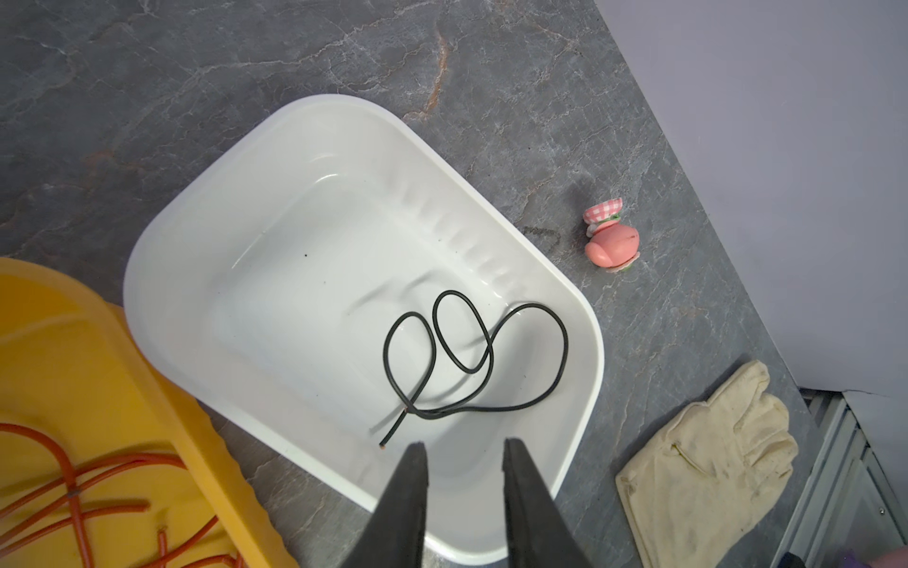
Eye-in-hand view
please estimate depth for the yellow plastic tub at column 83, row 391
[m] Answer in a sentence. Relative to the camera, the yellow plastic tub sits at a depth of 0.167 meters.
how far till the fingertips are even with the cream work glove
[m] Answer in a sentence. The forward offset of the cream work glove from the gripper's fingertips along the approach axis is 0.132 meters.
In the left-right direction, how far is the yellow plastic tub from the fingers? [m] Answer in a sentence. Compared with the fingertips, the yellow plastic tub sits off to the side by 0.196 meters left.
Tell me the up/down offset of the cream work glove relative to the end effector's line of sight in the wrist image. [m] Answer in a sentence. The tool-frame vertical offset from the gripper line to the cream work glove comes out to 0.216 meters down.
Looking at the gripper, is the cream work glove off to its left or its right? Answer in a sentence. To center on the cream work glove, the arm must translate right.
